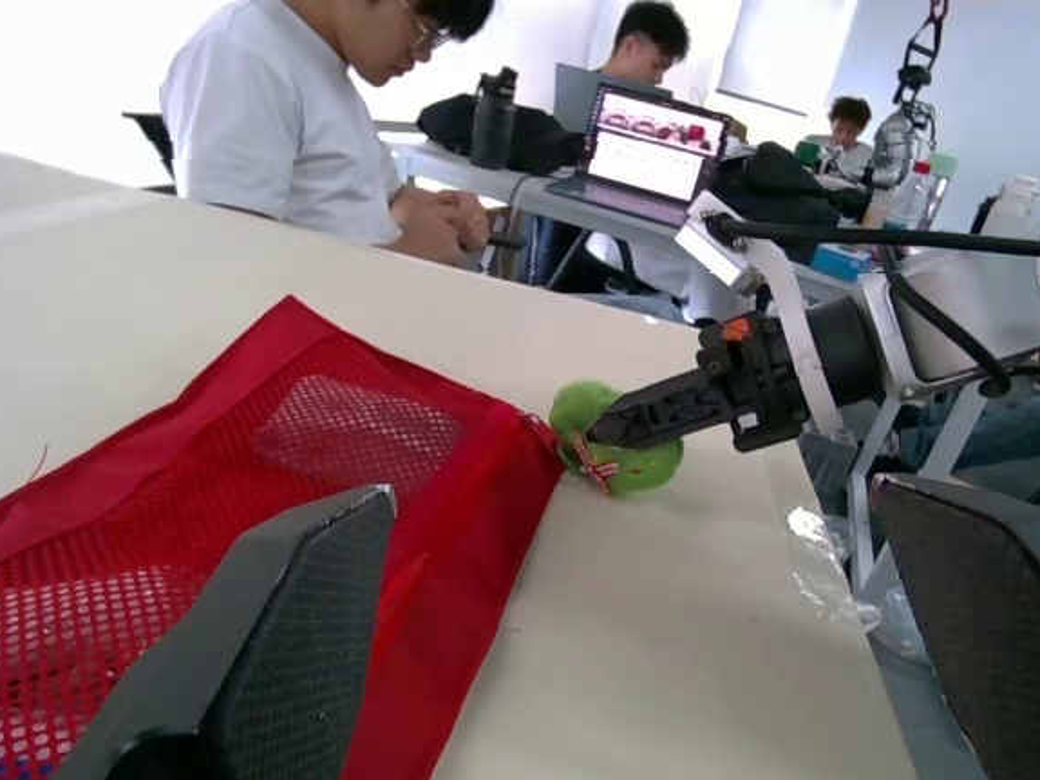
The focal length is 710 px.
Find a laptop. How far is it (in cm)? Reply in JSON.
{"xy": [653, 149], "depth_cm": 144.9}
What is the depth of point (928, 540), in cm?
9.1
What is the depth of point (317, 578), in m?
0.08
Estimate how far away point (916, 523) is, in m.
0.09
